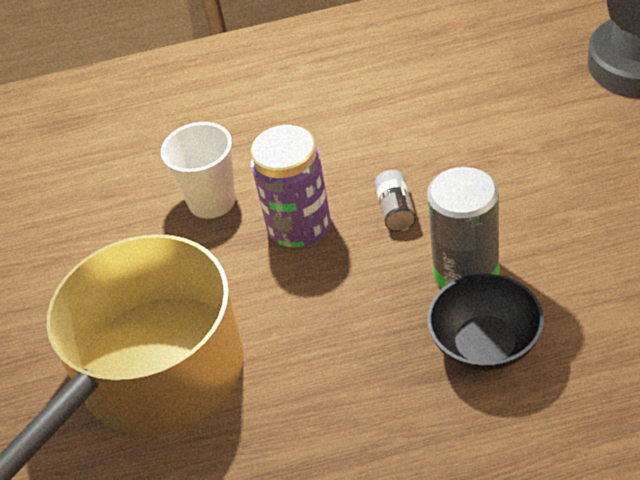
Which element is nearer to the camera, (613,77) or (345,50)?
(613,77)

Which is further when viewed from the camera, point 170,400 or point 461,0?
point 461,0

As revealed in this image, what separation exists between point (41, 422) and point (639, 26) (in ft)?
2.45

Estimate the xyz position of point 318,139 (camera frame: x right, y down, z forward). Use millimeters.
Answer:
(-2, -117, 1240)

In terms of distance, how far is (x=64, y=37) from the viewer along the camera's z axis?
280.6 centimetres

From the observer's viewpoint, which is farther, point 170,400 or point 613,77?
point 613,77

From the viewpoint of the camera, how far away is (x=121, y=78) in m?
1.37

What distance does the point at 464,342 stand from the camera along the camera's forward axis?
1014 millimetres

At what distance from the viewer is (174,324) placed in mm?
1075

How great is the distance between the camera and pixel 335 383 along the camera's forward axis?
1.01 meters

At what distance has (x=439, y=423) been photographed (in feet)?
3.16

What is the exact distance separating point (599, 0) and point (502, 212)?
1.276ft

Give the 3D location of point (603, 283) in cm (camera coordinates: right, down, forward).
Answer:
(27.9, 4.3, 104.5)

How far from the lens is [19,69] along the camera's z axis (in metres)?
2.74

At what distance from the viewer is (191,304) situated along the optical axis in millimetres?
1090

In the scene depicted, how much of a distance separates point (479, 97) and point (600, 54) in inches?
5.73

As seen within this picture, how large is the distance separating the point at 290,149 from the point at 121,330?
0.25 meters
